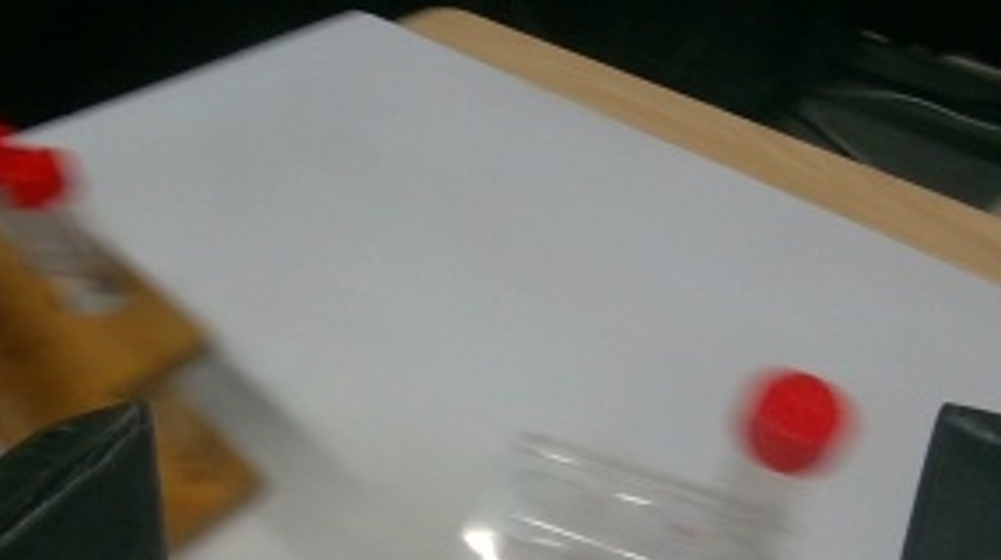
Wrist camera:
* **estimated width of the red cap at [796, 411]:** 0.8 in
